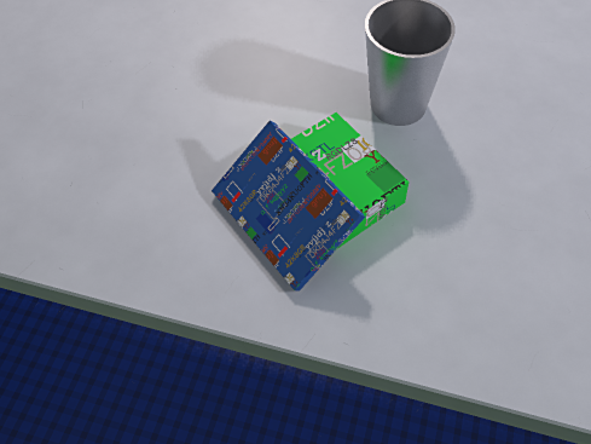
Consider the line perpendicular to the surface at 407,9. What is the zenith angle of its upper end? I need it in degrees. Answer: 83
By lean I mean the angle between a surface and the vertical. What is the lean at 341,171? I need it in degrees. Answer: 90
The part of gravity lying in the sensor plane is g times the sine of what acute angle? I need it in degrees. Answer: 32
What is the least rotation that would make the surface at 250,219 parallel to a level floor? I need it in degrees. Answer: 36
